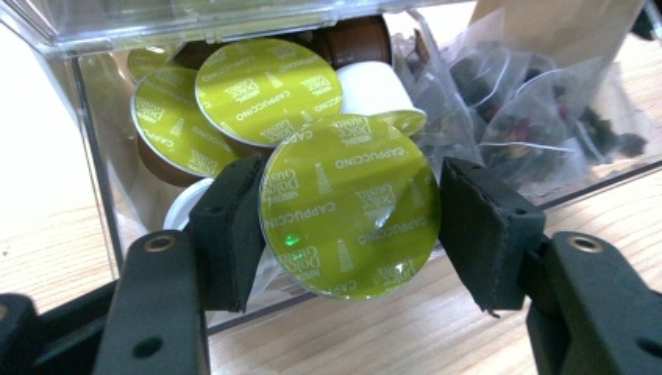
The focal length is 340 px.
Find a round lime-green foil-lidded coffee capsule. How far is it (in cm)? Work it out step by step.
Position in the image: (350, 207)
Endpoints: (349, 116), (349, 299)
Size in the image = 299 − 116 = 183 px
Physical size ≈ 4.8 cm
Depth = focal length × physical size ÷ size in the image = 340 × 4.8 ÷ 183 = 8.9 cm
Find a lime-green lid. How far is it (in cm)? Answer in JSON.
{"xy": [175, 130], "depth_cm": 12.8}
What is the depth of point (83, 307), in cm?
6.5
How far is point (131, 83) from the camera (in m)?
0.151
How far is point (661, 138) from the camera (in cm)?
17.8
